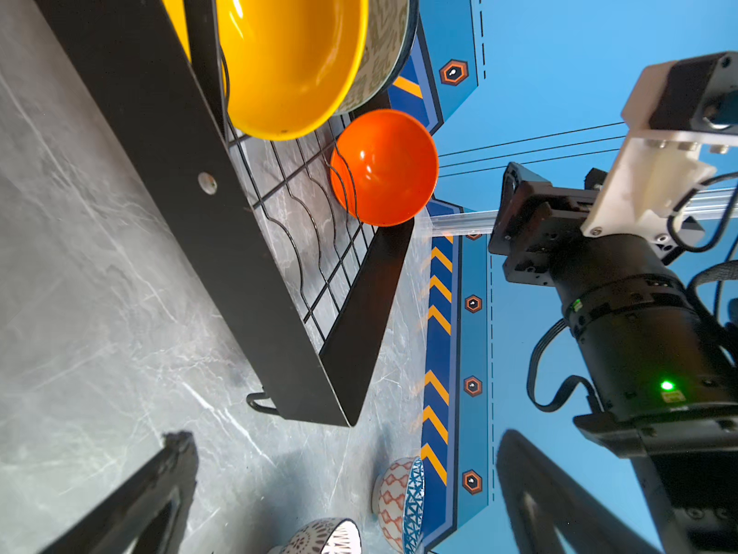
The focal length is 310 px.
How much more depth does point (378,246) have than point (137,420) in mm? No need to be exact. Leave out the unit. 210
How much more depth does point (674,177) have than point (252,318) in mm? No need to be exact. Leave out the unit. 30
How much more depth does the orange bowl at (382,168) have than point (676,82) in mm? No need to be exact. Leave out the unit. 173
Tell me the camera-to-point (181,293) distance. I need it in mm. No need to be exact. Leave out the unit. 179
